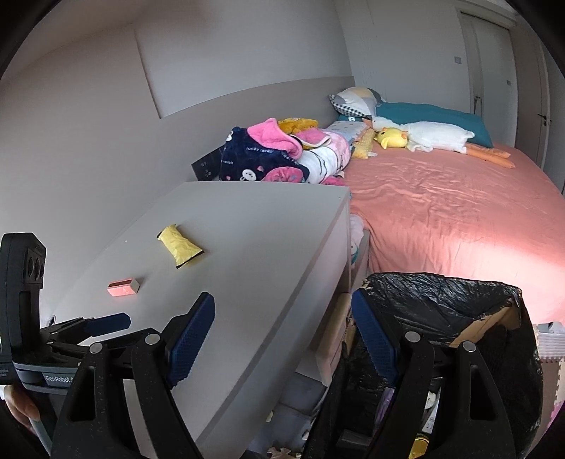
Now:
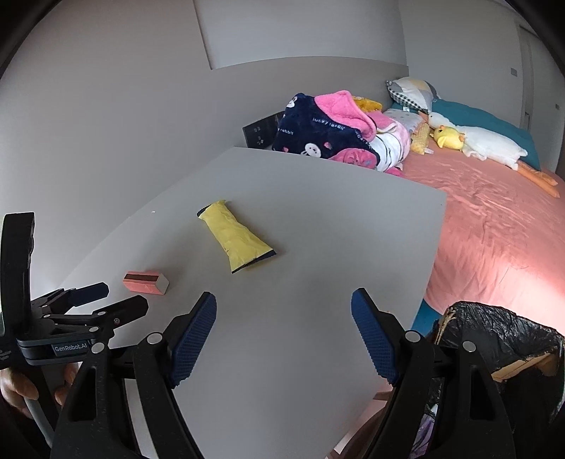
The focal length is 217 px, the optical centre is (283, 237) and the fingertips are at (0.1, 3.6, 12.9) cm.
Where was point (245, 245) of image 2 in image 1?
[184, 250]
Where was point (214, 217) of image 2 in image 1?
[167, 236]
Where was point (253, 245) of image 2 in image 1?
[189, 249]
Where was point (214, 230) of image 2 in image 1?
[167, 245]
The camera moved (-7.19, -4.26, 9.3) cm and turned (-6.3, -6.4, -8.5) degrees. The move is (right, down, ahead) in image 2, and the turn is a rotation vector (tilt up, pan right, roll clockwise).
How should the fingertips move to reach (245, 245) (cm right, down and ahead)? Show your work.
Match in image 1: (184, 250)
Lens distortion: too large to triangulate
Depth by eye: about 21.9 cm
Right of the camera = (x - centre x) * depth / focal length = (245 - 283) * 21.9 / 217 = -3.8 cm
Down from the camera = (y - centre y) * depth / focal length = (245 - 237) * 21.9 / 217 = 0.8 cm
From the fingertips = (right, down, depth) - fingertips = (-3.8, 0.8, 21.9) - (0.1, 3.6, 12.9) = (-3.9, -2.8, 9.0) cm
If I closed now, would that point be between the fingertips? no
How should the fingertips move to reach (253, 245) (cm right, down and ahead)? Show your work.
Match in image 1: (189, 249)
Lens distortion: too large to triangulate
Depth by eye: about 22.0 cm
Right of the camera = (x - centre x) * depth / focal length = (253 - 283) * 22.0 / 217 = -3.0 cm
Down from the camera = (y - centre y) * depth / focal length = (245 - 237) * 22.0 / 217 = 0.8 cm
From the fingertips = (right, down, depth) - fingertips = (-3.0, 0.8, 22.0) - (0.1, 3.6, 12.9) = (-3.1, -2.8, 9.1) cm
If I closed now, would that point be between the fingertips? no
